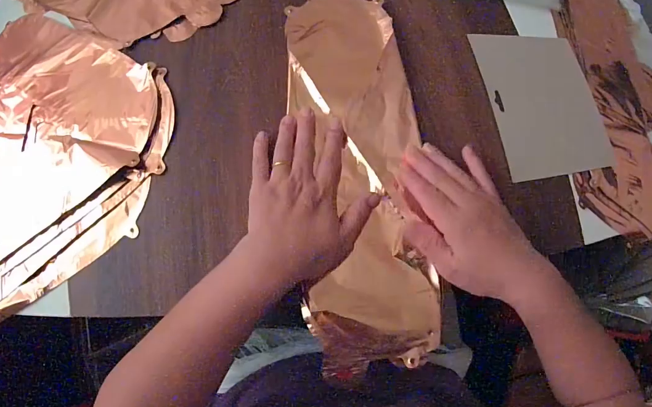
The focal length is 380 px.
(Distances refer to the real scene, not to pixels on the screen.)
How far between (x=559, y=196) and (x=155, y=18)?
1.715 ft

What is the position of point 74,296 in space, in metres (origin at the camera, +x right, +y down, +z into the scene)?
(-0.262, 0.099, 0.320)

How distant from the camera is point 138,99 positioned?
0.368 metres

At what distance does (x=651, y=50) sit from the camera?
0.417 meters

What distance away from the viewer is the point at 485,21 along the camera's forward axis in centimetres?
40.9

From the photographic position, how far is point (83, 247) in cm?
33.1

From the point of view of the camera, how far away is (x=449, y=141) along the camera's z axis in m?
0.367

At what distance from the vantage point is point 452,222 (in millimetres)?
297

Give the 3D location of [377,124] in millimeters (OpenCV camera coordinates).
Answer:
(50, -79, 368)

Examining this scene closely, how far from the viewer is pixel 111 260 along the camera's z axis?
33.2 cm

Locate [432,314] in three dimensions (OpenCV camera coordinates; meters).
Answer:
(0.096, 0.103, 0.329)

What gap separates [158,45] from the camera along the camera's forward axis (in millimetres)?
391

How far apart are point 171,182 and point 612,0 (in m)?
0.694

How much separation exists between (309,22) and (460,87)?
0.186 m

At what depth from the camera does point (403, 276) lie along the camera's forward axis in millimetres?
338
